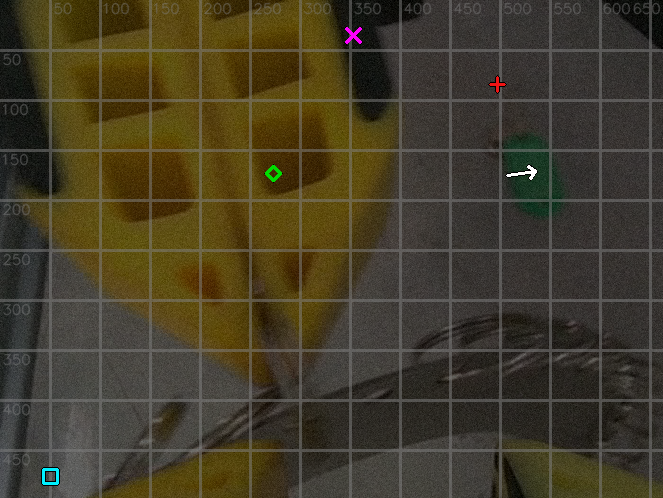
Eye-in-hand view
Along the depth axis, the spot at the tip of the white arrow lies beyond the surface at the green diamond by 243mm.
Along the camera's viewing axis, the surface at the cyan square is 286mm out.
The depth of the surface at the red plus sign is 388mm.
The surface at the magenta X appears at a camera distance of 99mm.
